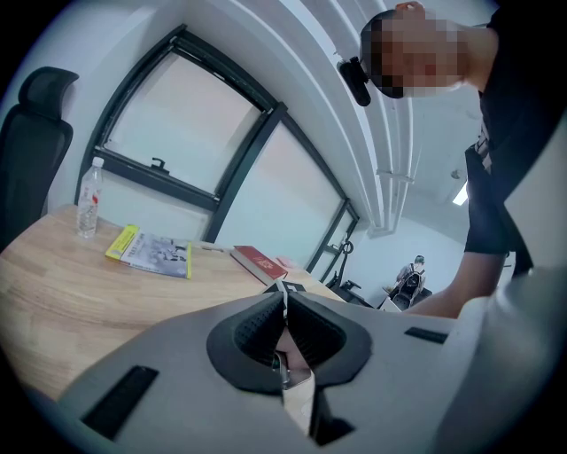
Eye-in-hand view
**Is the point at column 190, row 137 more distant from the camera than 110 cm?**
No.

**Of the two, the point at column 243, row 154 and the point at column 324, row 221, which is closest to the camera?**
The point at column 243, row 154.

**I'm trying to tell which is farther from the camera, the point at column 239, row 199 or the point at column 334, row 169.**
The point at column 334, row 169.

